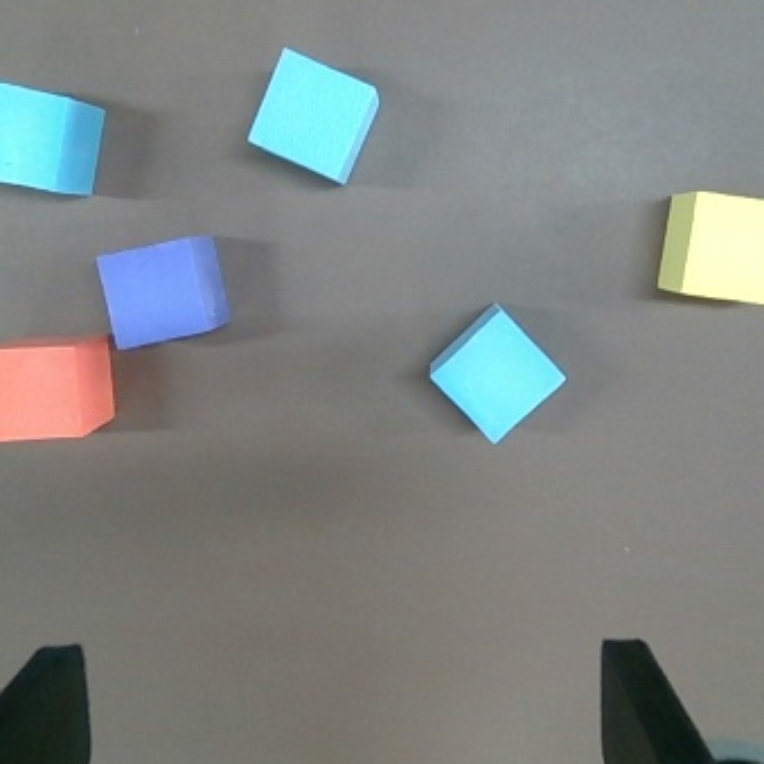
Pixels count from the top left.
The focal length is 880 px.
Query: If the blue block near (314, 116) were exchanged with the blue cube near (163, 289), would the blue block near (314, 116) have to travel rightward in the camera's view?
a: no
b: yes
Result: a
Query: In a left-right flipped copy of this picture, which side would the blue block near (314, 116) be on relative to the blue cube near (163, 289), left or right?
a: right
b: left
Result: b
